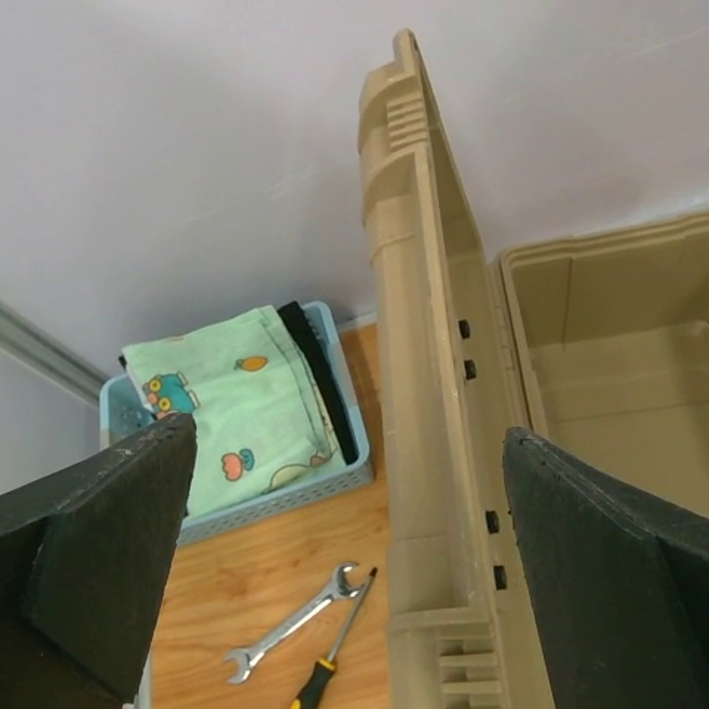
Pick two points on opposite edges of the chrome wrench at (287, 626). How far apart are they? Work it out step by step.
Real span ≈ 14.2 cm
Edge pixels: (236, 665), (348, 580)
Apparent span = √((348 − 236)² + (665 − 580)²) = 141 px
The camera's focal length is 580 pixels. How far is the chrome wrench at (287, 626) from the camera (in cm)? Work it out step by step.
Distance = focal length × real span ÷ apparent span = 580 × 14.2 ÷ 141 = 58.4 cm
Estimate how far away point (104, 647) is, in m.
0.097
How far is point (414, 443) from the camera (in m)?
0.233
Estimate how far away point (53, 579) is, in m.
0.081
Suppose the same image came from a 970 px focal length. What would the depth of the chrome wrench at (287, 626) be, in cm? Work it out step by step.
Distance = focal length × real span ÷ apparent span = 970 × 14.2 ÷ 141 = 97.7 cm
